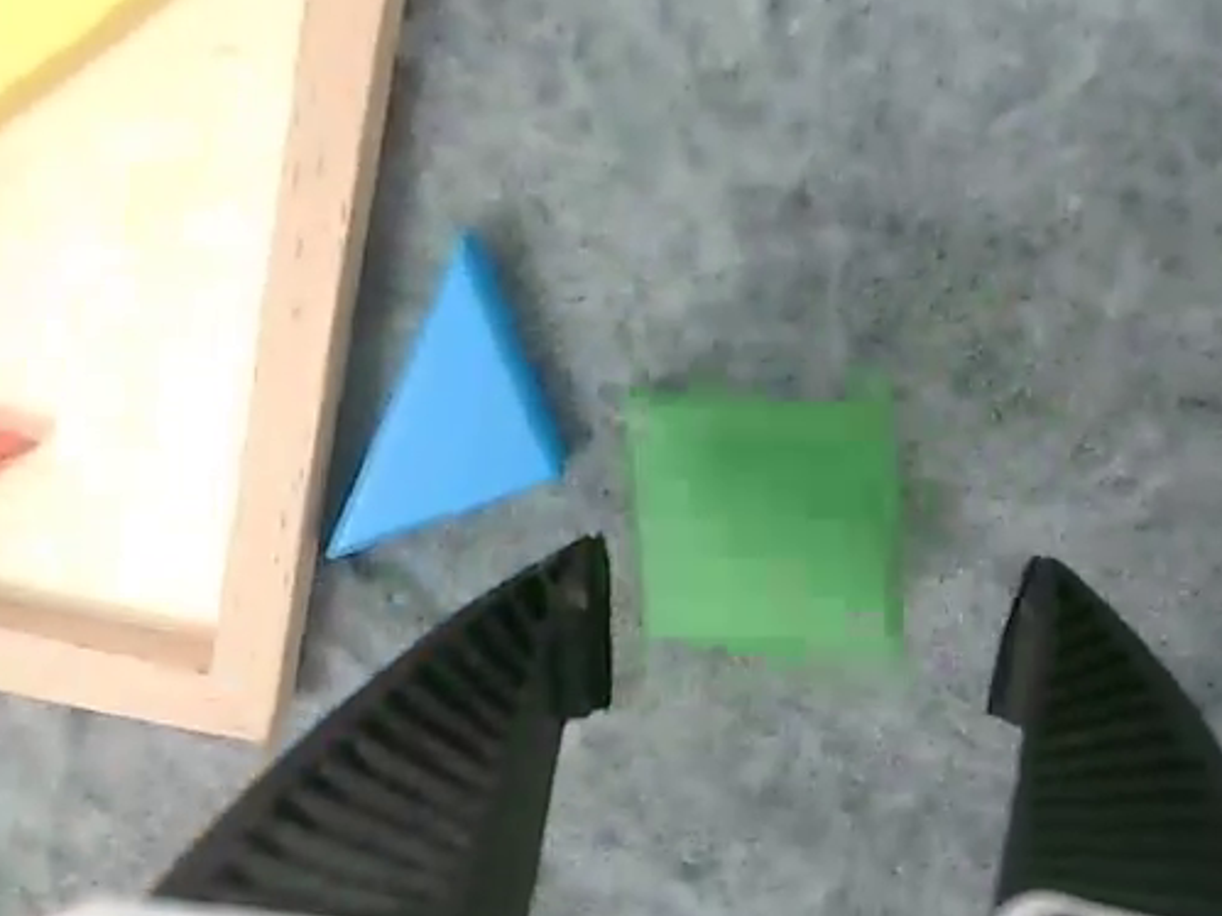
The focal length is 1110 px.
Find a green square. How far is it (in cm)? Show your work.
Position in the image: (767, 498)
Edge pixels: (637, 525), (897, 525)
Apparent span = 897 − 637 = 260 px
Physical span ≈ 3.4 cm
Distance = focal length × physical span ÷ apparent span = 1110 × 3.4 ÷ 260 = 14.5 cm
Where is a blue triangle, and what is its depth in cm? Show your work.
Position in the image: (468, 432)
Edge pixels: (394, 393), (561, 464)
Apparent span = √((561 − 394)² + (464 − 393)²) = 181 px
Physical span ≈ 2.3 cm
Distance = focal length × physical span ÷ apparent span = 1110 × 2.3 ÷ 181 = 14.1 cm
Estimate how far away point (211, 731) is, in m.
0.151
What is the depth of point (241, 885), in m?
0.078
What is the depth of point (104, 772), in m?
0.164
